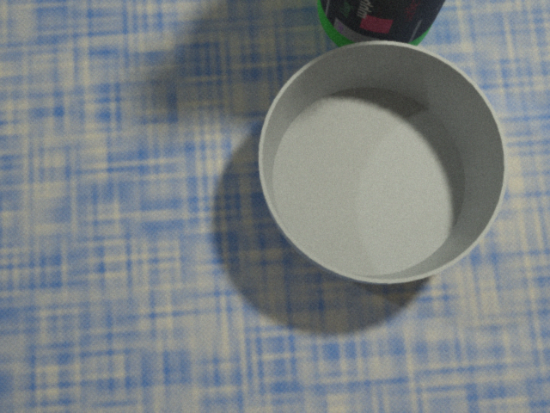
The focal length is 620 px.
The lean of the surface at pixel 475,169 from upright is 10°.
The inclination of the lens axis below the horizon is 80°.
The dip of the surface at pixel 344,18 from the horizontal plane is 90°.
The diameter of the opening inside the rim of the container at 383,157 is 105 millimeters.
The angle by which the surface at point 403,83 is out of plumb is 12°.
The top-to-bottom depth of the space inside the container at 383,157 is 41 millimeters.
